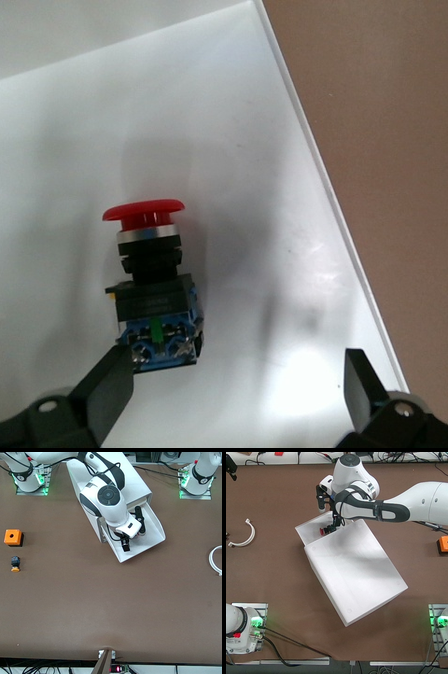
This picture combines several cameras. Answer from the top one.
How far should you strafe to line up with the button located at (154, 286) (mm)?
About 41 mm to the left.
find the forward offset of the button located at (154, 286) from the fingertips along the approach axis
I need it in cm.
Something like 1.0 cm.
